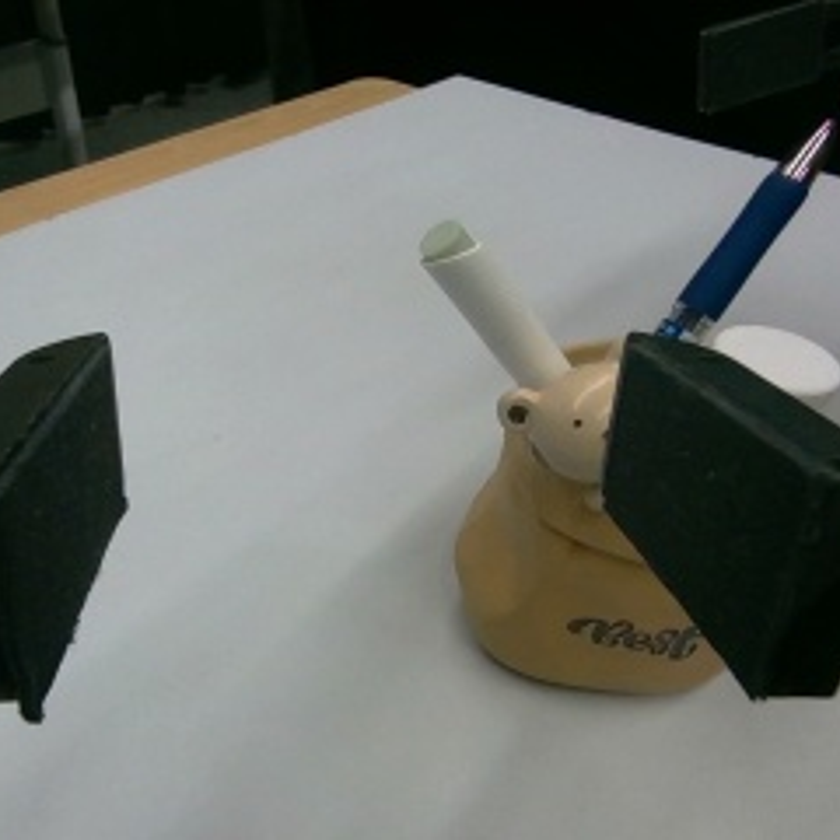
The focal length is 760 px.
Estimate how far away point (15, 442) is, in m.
0.07
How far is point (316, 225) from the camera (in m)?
0.44
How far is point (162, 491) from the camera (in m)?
0.28
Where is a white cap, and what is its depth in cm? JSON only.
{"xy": [792, 362], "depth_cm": 16.2}
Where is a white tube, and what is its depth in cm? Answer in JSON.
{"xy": [474, 281], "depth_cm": 15.6}
